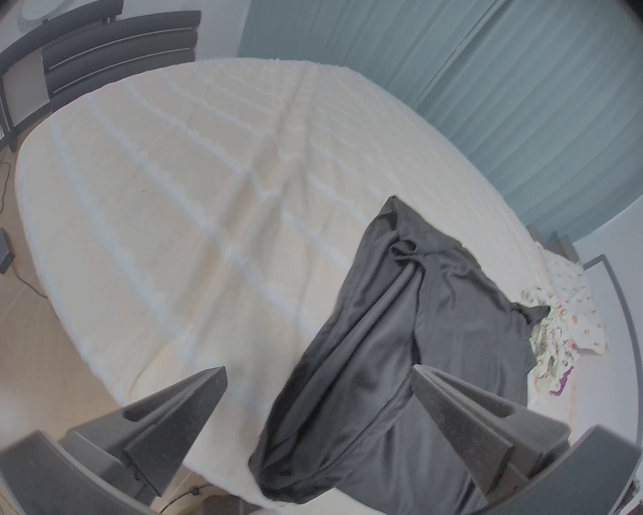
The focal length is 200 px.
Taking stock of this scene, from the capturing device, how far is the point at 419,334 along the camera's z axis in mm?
204

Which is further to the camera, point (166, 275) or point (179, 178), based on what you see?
point (179, 178)

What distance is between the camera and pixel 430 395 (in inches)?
2.70

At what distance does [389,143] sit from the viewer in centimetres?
44.9

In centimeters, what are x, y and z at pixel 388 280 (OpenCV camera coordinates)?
(7.6, 2.5, 21.9)

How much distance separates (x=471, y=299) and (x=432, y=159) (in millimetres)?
464

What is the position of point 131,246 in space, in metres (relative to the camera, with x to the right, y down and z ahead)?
(-0.164, -0.013, 0.133)

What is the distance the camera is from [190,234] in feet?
0.522

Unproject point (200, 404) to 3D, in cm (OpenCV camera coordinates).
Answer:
(-4.9, 5.8, 6.1)

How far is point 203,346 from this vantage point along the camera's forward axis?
0.408 ft

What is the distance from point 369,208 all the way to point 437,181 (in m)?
0.325

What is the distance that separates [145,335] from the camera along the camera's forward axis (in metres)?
0.111

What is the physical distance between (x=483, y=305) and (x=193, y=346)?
41.7 cm

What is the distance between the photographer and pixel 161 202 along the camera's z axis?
0.161 meters

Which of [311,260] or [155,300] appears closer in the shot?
[155,300]

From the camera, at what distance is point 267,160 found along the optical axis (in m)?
0.235

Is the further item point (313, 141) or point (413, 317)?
point (313, 141)

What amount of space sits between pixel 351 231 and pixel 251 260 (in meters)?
0.125

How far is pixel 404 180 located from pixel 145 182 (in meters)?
0.412

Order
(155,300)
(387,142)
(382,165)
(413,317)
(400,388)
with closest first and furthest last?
(155,300), (400,388), (413,317), (382,165), (387,142)

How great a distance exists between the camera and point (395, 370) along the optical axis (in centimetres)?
17.2

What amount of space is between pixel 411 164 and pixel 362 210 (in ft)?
0.924

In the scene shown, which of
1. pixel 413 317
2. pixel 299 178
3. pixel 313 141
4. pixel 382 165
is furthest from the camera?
pixel 382 165
